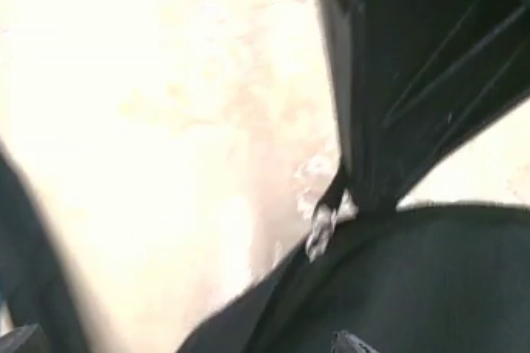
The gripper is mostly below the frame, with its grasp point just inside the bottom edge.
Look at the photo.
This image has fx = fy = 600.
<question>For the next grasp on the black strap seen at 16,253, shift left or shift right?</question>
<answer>Left.</answer>
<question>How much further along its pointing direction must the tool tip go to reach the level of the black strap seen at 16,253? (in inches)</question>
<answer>~7.7 inches.</answer>
